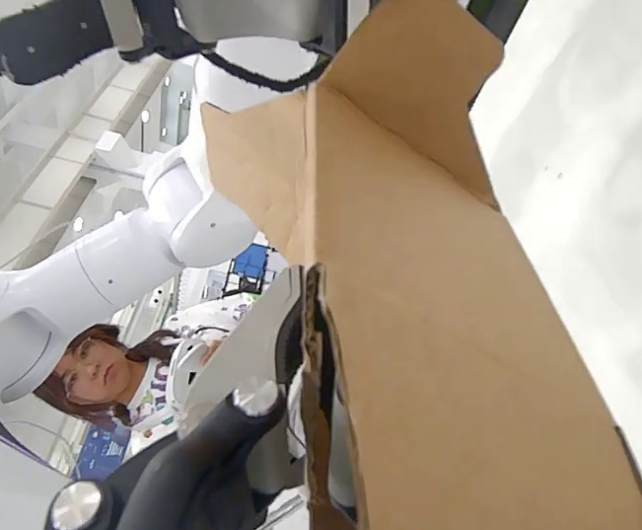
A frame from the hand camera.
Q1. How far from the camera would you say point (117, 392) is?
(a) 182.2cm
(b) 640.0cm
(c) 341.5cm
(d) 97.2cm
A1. (d) 97.2cm

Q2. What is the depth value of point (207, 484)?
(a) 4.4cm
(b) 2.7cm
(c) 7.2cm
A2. (c) 7.2cm

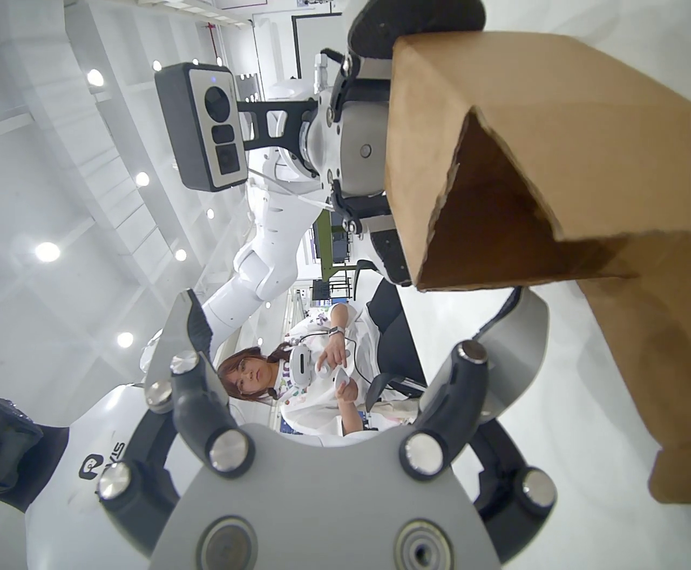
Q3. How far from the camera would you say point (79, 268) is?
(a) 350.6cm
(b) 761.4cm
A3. (a) 350.6cm

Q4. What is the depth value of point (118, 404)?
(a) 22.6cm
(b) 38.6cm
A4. (b) 38.6cm

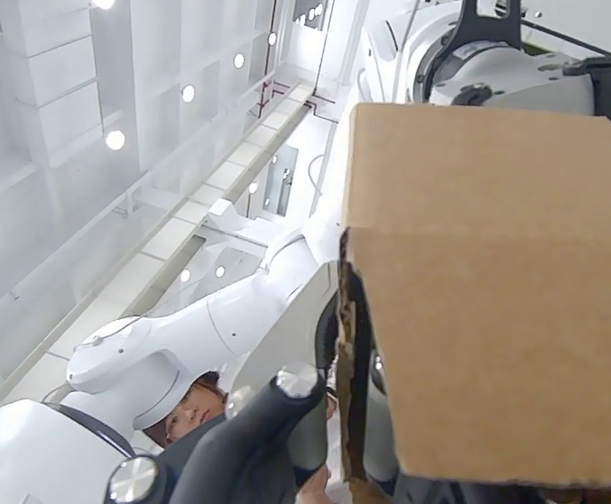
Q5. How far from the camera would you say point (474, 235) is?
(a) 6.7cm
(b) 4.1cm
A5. (a) 6.7cm

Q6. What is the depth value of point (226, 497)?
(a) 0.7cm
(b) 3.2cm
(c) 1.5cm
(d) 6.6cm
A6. (d) 6.6cm

